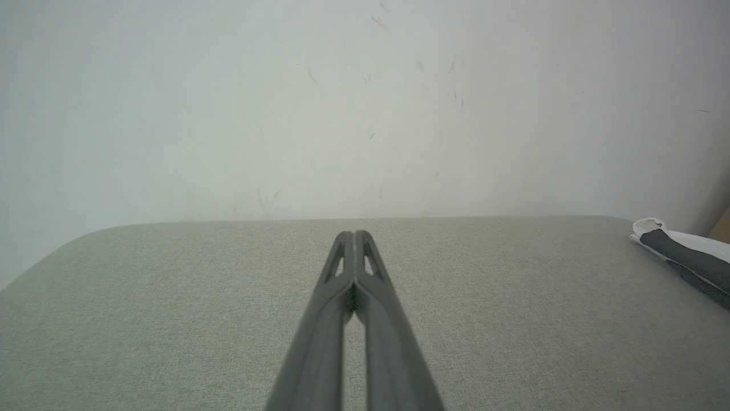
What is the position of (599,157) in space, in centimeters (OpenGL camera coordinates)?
(57.4, 10.1, -65.8)

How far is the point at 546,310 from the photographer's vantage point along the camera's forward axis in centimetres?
28.7

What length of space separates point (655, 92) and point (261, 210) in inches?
36.54

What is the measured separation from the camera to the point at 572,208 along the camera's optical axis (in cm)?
71.8

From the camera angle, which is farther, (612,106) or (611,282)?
(612,106)

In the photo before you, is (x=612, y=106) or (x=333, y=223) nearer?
(x=333, y=223)

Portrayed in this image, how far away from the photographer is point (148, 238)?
414mm

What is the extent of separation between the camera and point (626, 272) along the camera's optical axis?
1.172ft

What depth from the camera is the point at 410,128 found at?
569mm

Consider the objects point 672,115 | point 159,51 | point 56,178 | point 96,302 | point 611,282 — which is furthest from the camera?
point 672,115

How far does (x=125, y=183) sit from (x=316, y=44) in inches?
18.63

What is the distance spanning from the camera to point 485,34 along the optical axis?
503 mm

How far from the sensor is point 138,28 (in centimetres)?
43.7

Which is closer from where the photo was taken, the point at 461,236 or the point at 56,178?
the point at 461,236

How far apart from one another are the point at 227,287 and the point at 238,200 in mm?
329

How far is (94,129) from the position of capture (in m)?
0.50

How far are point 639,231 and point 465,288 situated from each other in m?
0.36

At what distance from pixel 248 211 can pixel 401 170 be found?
34.6 centimetres

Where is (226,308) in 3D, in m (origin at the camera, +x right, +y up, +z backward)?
(-0.137, -0.111, -0.279)

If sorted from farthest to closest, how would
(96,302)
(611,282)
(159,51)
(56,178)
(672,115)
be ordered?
(672,115) → (56,178) → (159,51) → (611,282) → (96,302)

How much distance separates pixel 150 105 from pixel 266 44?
0.789 ft

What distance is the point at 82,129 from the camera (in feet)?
1.63

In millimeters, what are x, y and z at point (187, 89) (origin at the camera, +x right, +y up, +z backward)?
(-314, 195, -490)
